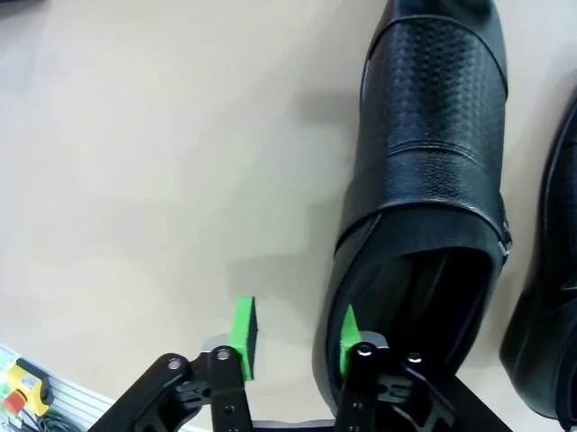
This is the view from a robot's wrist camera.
Operator: Compute the norm of the vector from the surface at [352, 25] to the surface at [508, 274]. Use a full sentence.
Robot: distance from the surface at [352, 25] to the surface at [508, 274] is roughly 0.201 meters
Operator: I need the actual distance from the surface at [216, 323] to the surface at [235, 281], not the on-screen one. Use a full sentence.
Robot: A string stretched from the surface at [216, 323] to the surface at [235, 281] would measure 0.038 meters.
Operator: Let me check the distance from the surface at [409, 157] to the surface at [171, 273]. Use a full sentence.
Robot: The 3D distance between the surface at [409, 157] and the surface at [171, 273] comes to 0.168 meters.
